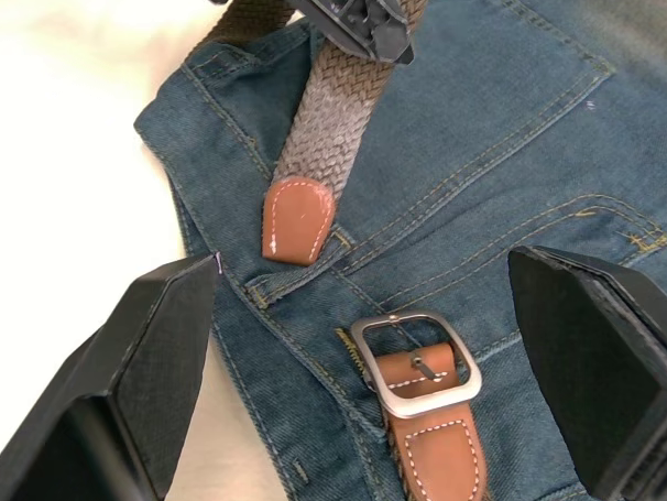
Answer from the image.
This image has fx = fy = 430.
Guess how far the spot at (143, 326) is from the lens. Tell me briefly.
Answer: Somewhere near 7 cm.
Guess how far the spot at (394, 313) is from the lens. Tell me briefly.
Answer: Somewhere near 19 cm.
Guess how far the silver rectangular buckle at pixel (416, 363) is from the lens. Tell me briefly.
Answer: Somewhere near 17 cm.
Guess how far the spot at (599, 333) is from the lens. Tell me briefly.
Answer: Somewhere near 7 cm.
